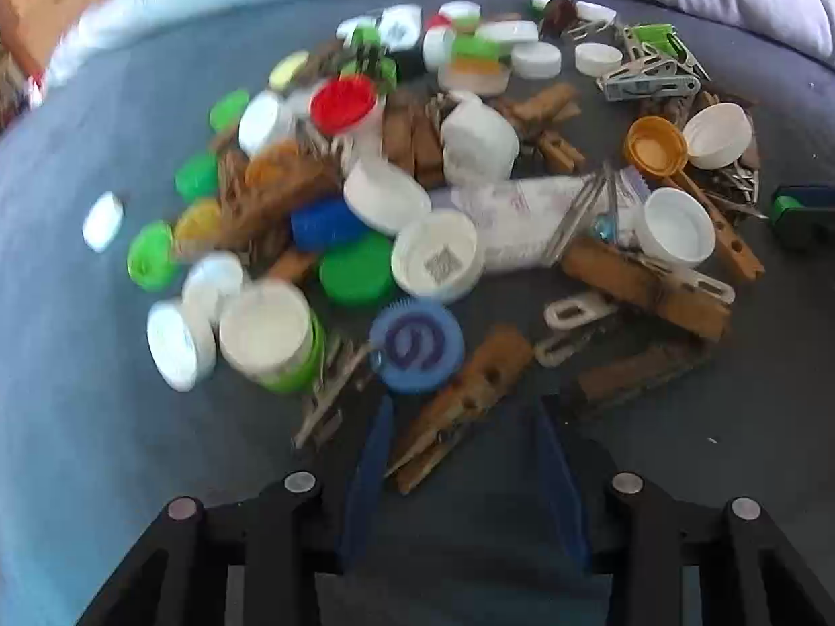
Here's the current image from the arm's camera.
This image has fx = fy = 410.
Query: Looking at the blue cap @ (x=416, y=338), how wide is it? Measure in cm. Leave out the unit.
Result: 2.7
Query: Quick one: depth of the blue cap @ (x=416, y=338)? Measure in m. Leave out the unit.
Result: 0.128
